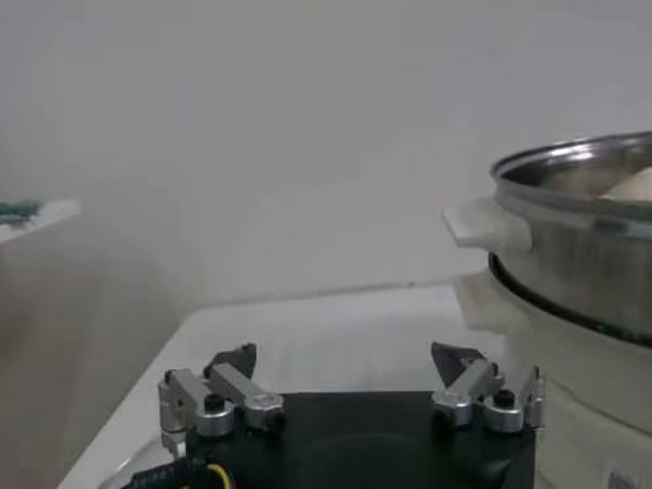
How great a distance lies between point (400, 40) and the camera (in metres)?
0.575

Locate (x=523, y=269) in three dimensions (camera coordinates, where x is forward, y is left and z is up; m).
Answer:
(0.279, -0.127, -0.016)

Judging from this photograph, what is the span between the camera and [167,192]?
0.657 m

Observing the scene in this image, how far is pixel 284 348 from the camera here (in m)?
0.554

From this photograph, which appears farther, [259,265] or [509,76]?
[259,265]

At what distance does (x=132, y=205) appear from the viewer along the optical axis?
666mm

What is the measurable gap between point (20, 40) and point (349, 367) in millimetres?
626

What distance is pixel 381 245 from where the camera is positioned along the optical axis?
66.9cm

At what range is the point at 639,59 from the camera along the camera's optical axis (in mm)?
570

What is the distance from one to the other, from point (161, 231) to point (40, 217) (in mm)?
195

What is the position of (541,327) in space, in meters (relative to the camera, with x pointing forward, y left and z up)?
(0.268, -0.132, -0.051)

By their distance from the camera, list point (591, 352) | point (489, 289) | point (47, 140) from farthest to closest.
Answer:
point (47, 140) > point (489, 289) > point (591, 352)

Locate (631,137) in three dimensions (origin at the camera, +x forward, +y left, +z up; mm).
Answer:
(398, -279, 97)

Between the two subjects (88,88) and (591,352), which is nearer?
(591,352)

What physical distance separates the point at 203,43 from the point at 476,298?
495 millimetres

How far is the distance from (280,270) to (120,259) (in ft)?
0.853

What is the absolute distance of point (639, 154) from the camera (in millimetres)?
393

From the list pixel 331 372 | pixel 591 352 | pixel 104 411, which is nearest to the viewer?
pixel 591 352

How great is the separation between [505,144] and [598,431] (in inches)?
17.71

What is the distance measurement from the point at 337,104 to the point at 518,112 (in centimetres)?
24.8

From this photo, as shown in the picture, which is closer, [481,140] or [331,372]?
[331,372]

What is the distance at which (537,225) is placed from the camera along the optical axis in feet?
0.840

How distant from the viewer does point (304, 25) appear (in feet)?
1.887
